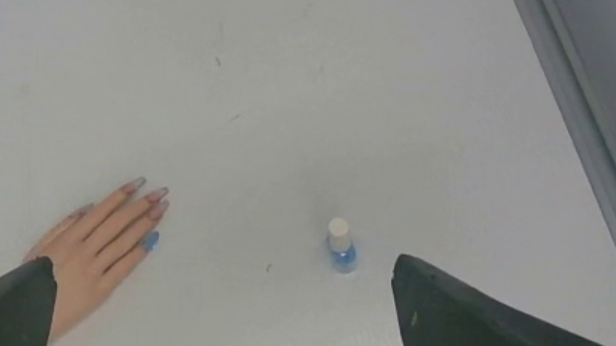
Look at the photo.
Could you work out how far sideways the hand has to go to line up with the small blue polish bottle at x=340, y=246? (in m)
0.090 m right.
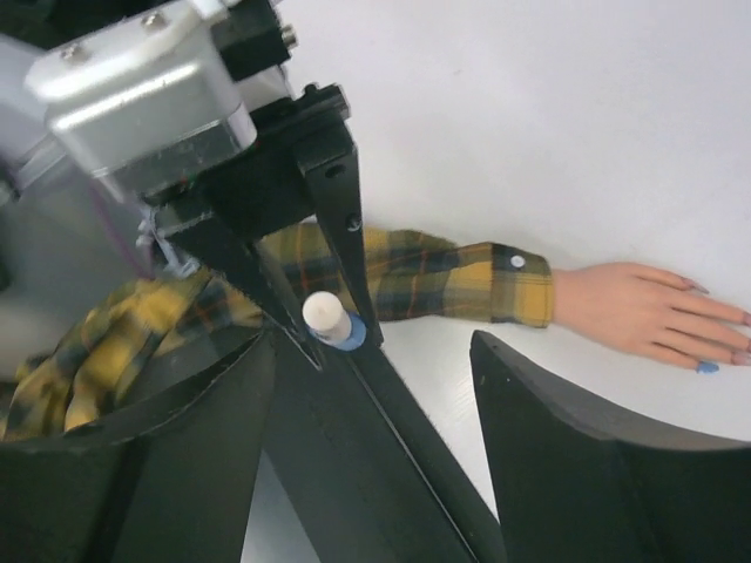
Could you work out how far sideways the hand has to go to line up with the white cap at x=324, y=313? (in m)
0.018 m left.
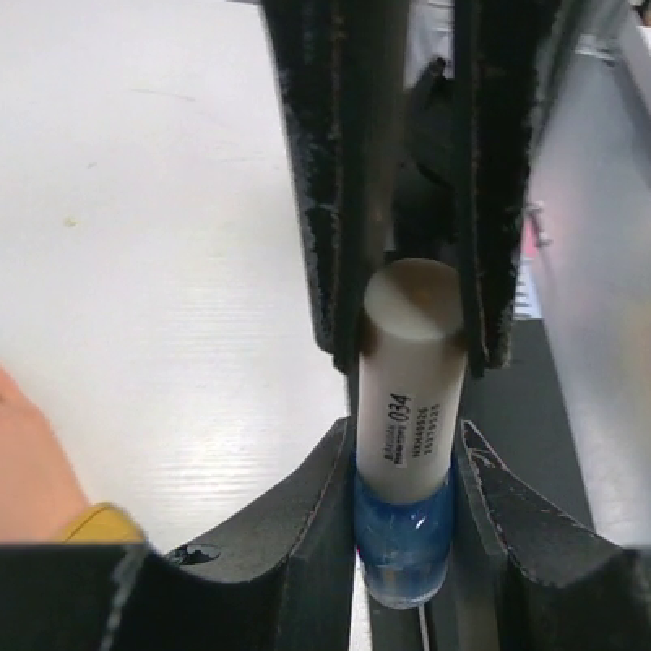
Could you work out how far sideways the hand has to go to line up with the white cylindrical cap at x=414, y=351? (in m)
0.002 m right.
